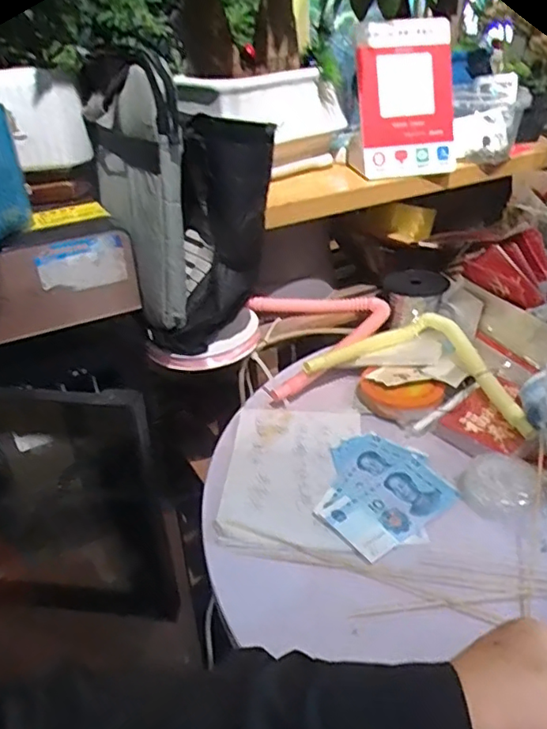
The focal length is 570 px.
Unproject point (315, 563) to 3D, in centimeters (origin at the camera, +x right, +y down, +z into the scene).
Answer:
(3.7, 17.6, 50.0)

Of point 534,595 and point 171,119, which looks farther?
point 171,119

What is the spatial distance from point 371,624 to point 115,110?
0.61 metres

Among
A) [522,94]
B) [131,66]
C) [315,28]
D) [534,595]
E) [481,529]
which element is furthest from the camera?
[522,94]

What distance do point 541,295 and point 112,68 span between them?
1.863ft

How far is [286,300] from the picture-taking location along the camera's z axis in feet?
2.57

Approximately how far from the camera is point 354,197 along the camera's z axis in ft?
2.29

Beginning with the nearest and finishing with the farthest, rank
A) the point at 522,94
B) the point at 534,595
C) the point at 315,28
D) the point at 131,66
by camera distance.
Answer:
the point at 534,595 < the point at 131,66 < the point at 315,28 < the point at 522,94

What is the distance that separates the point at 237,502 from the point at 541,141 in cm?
71.8

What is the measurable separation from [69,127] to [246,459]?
44.9 cm

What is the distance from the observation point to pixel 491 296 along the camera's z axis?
0.73 meters

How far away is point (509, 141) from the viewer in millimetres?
776

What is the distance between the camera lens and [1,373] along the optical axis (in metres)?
0.61

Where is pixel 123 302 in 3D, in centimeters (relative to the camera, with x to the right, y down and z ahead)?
(-17.0, -7.0, 64.0)

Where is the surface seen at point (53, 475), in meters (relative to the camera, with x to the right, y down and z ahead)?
(-0.292, 0.147, 0.751)

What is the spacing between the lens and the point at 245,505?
0.55 meters

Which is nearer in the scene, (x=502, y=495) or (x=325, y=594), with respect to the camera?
(x=325, y=594)

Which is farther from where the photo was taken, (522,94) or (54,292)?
(522,94)

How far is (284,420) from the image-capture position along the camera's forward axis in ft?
2.20

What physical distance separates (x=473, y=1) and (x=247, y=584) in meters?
0.85

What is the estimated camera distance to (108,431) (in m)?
0.55

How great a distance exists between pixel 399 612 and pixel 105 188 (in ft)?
1.90

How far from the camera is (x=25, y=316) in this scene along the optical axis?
590 mm
